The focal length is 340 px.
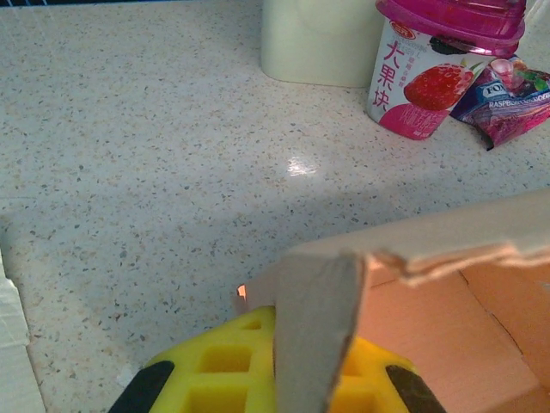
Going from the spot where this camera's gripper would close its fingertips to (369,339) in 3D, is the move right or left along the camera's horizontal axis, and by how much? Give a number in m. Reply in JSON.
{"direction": "right", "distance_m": 0.050}

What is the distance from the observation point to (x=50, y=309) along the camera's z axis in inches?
7.18

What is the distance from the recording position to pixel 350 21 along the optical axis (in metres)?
0.278

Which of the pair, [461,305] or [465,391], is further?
[461,305]

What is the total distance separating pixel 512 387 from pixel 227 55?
35.4 cm

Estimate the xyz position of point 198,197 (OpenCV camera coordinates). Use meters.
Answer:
(-0.054, -0.006, 0.237)

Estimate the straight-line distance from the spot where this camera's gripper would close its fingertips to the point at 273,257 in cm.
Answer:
12.0

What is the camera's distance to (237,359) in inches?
2.79

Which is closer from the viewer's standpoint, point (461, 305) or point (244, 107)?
point (461, 305)

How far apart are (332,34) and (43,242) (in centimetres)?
27.1

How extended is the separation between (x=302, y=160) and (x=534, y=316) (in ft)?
0.573

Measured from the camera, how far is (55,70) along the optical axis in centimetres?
31.1

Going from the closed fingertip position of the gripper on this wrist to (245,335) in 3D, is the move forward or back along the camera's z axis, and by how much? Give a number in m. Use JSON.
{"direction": "back", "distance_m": 0.019}

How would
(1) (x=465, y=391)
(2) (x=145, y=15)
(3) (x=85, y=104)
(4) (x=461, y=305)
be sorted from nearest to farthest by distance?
(1) (x=465, y=391) → (4) (x=461, y=305) → (3) (x=85, y=104) → (2) (x=145, y=15)

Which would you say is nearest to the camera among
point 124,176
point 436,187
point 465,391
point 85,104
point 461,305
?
point 465,391

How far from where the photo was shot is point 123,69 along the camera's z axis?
32.0 centimetres

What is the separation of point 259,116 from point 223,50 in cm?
11.4

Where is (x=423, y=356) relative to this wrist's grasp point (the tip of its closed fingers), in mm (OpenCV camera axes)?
(79, 47, 87)

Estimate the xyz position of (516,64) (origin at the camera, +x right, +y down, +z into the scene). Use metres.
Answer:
(0.242, -0.141, 0.332)

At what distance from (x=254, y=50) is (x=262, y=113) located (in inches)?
4.19

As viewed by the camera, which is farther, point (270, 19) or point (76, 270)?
point (270, 19)

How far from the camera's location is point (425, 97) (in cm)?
25.5

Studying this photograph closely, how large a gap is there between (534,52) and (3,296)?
1.886 feet

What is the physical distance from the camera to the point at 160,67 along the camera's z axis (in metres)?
0.327

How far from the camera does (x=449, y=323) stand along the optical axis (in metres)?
0.190

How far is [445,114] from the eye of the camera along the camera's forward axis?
0.876 ft

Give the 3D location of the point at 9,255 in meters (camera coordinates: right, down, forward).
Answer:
(-0.160, 0.030, 0.199)
